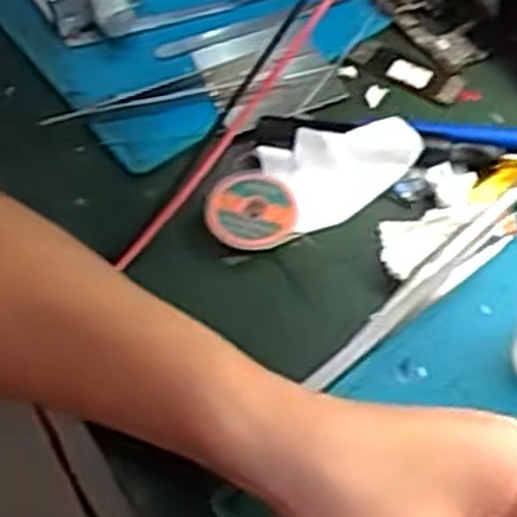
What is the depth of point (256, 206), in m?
0.456
